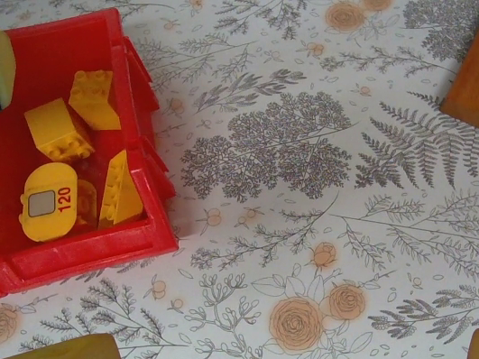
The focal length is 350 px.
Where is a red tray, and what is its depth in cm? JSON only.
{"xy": [86, 42], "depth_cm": 26.9}
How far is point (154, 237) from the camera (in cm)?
24.1
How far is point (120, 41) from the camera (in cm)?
24.9
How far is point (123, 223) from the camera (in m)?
0.26
